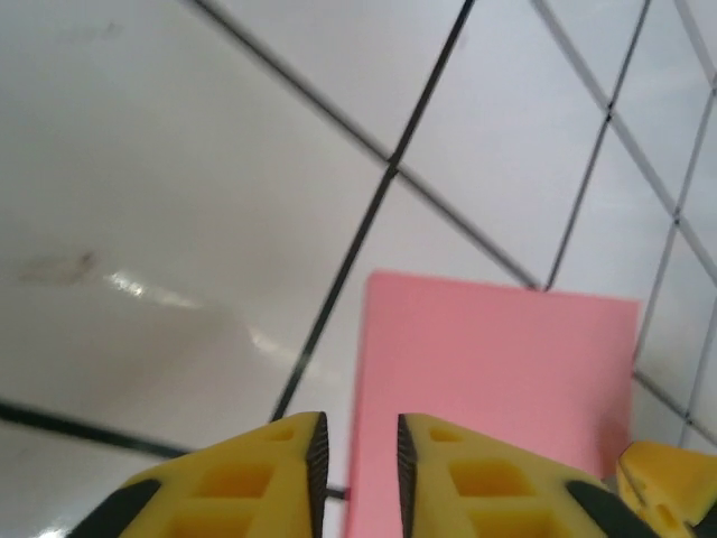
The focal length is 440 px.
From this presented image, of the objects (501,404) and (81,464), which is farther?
(501,404)

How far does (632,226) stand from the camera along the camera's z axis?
0.777 ft

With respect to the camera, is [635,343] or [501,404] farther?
[635,343]

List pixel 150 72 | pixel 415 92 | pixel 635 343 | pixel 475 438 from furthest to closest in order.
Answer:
pixel 635 343, pixel 415 92, pixel 150 72, pixel 475 438

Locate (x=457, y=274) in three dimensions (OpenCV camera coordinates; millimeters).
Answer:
(37, 1, 162)

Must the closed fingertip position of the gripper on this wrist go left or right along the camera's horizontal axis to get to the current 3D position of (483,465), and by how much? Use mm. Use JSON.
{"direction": "right", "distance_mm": 19}

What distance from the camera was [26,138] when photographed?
0.089 meters

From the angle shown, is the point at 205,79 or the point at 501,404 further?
the point at 501,404

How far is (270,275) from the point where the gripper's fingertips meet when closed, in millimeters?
49

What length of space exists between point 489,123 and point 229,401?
5.21 inches

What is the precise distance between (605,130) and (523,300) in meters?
0.100

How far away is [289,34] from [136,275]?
0.075m

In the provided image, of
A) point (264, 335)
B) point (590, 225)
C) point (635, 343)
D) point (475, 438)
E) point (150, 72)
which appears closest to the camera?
point (475, 438)

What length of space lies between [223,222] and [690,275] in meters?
0.306

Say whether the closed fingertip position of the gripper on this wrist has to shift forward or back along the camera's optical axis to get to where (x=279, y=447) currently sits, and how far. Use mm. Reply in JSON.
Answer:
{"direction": "back", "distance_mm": 19}

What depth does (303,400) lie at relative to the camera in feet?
0.422

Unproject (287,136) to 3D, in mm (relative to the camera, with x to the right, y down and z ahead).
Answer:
(-19, -37, 121)

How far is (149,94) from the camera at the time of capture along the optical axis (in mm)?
101

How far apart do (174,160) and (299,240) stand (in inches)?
1.50

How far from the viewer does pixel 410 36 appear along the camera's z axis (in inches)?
5.60

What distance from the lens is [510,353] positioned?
183mm

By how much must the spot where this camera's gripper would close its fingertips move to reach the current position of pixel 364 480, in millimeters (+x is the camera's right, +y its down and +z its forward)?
(1, 34, 50)

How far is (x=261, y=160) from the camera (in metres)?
0.117

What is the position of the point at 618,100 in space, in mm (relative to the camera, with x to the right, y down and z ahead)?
(132, -86, 220)

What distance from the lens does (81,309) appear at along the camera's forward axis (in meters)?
0.096

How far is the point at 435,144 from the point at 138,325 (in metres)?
0.108

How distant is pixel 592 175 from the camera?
0.210 metres
